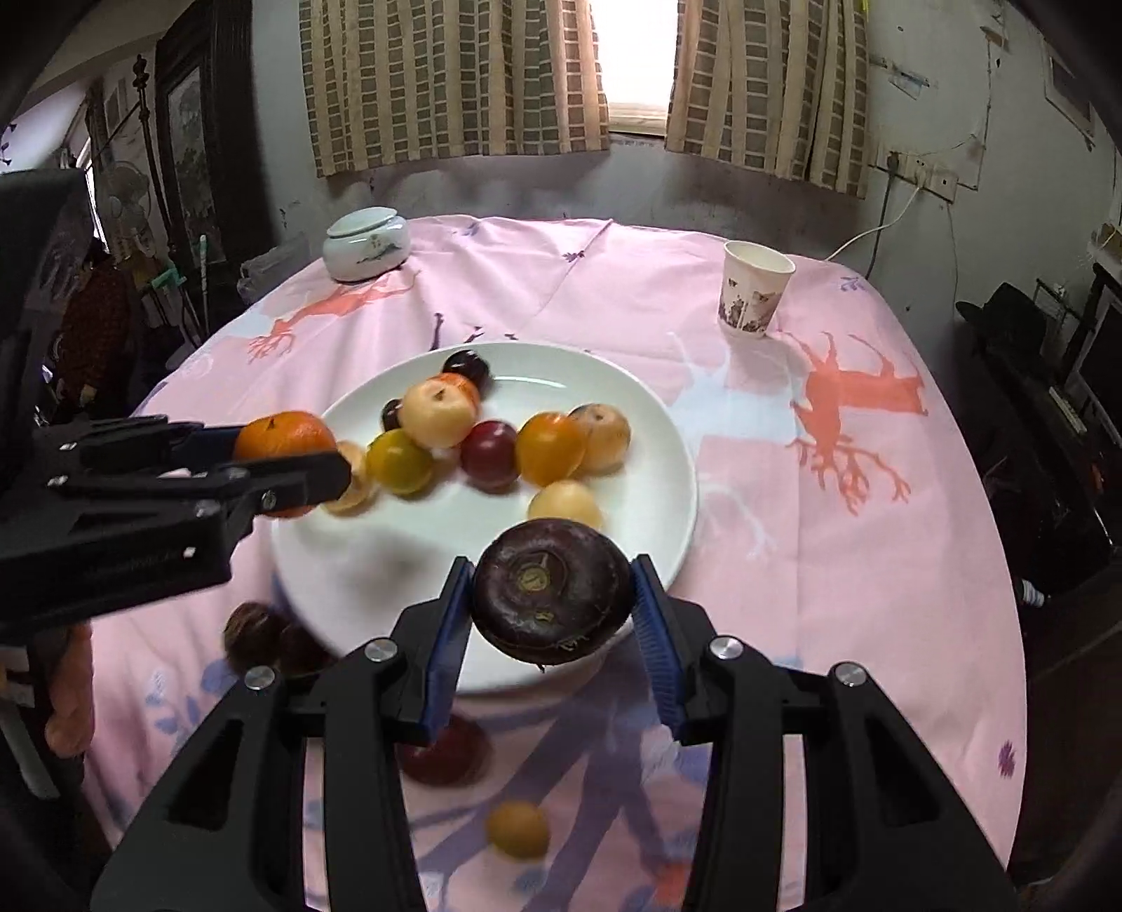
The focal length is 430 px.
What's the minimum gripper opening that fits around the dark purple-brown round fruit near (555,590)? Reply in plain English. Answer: I'd put it at 4.0 centimetres.
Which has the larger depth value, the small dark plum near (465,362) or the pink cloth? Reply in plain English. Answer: The small dark plum is the more distant one.
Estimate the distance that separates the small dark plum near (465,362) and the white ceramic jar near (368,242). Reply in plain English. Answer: Best guess: 35.1 centimetres.
